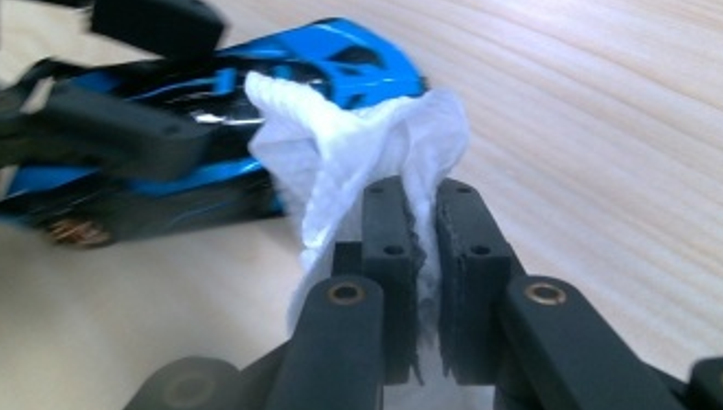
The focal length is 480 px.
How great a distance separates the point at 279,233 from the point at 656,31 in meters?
0.152

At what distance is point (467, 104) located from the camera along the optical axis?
0.168 meters

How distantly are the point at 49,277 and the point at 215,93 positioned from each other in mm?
89

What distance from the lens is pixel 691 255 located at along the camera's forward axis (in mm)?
125

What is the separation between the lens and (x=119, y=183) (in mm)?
148

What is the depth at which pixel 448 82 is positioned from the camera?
17.5 cm

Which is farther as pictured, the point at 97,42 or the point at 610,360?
the point at 97,42

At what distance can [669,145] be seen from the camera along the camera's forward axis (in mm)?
142

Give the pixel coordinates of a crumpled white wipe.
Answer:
[349, 163]

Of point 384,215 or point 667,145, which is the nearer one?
point 384,215

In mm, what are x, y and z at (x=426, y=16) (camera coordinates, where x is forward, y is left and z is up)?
(197, -27, 79)

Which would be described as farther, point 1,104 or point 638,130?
point 638,130

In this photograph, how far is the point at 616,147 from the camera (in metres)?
0.146

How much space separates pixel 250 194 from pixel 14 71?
0.184 m

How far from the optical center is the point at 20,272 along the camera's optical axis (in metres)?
0.172

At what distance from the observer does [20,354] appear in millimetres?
154

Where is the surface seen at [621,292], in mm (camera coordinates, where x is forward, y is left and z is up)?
(124, -68, -23)

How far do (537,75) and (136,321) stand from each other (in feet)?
0.518
